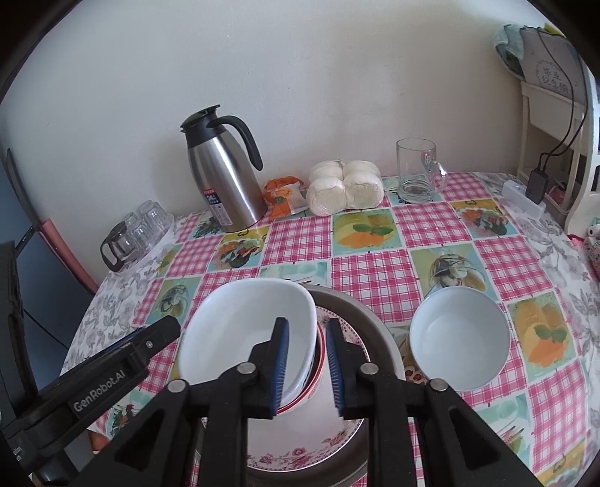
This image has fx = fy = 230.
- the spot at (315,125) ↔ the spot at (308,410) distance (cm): 54.6
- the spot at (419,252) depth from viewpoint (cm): 32.6
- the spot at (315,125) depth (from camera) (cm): 47.1
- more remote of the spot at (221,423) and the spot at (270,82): spot at (270,82)
